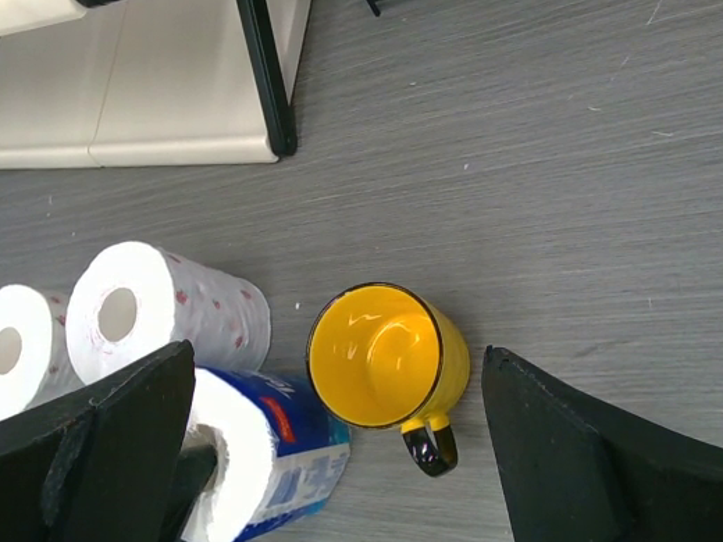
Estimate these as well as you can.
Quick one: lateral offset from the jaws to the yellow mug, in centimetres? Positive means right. +3.3
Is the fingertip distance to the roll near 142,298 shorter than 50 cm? yes
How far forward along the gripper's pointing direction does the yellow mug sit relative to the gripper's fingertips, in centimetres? 13.7
